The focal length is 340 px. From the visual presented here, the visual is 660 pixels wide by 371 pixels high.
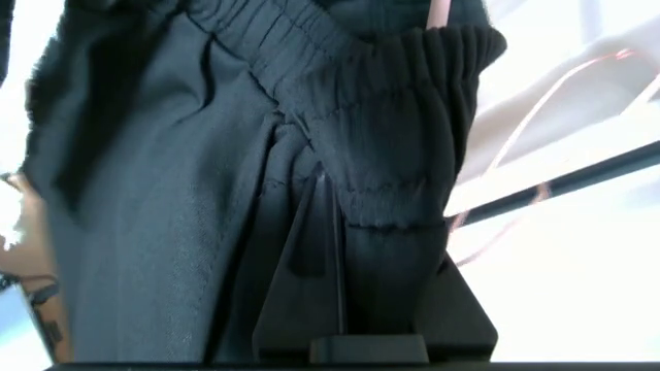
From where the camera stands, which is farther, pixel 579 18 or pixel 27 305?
pixel 27 305

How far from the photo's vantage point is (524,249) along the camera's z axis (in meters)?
0.708

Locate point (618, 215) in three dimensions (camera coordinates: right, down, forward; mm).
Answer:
(487, 48, 552)

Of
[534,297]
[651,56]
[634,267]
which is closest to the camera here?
[651,56]

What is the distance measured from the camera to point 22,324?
67.5cm

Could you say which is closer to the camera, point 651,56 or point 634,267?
point 651,56

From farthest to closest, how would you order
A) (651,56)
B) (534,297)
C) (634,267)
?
(534,297)
(634,267)
(651,56)

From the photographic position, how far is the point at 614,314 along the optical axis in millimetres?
627

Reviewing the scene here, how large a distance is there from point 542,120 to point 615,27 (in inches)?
6.40

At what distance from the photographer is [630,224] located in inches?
21.42

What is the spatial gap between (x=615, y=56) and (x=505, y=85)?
0.534 feet

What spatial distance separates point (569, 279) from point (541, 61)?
1.421 ft

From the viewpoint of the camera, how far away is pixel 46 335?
695 mm

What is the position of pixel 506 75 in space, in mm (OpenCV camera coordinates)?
(322, -201, 596)

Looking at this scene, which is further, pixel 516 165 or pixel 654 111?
pixel 516 165

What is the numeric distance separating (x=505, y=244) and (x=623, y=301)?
0.708ft

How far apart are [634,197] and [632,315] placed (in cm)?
24.2

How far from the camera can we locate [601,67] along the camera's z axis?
1.581ft

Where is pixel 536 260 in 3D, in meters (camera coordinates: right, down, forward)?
(0.438, 0.153, 0.694)

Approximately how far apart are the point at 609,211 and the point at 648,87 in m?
0.216

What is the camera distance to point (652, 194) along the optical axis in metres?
0.507

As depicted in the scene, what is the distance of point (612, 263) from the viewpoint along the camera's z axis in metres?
0.591

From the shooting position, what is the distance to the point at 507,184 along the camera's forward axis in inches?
25.65
